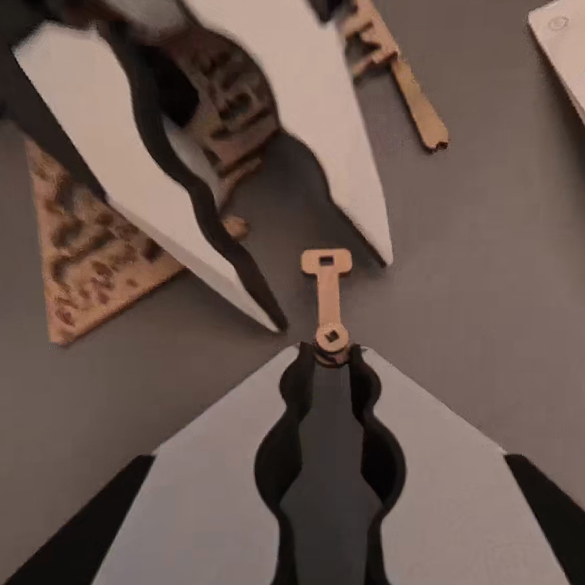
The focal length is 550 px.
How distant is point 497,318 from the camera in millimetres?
162

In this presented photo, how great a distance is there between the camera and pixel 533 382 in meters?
0.15

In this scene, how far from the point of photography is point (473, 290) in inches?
6.73

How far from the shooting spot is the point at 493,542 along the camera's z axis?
7.0 cm

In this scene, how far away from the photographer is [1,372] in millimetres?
254

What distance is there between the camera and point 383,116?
0.23 m

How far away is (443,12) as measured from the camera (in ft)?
0.78

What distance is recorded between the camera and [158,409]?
0.20 meters

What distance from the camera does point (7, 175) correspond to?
1.080 feet

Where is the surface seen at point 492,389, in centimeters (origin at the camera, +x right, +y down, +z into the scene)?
(5.9, 3.0, 15.2)
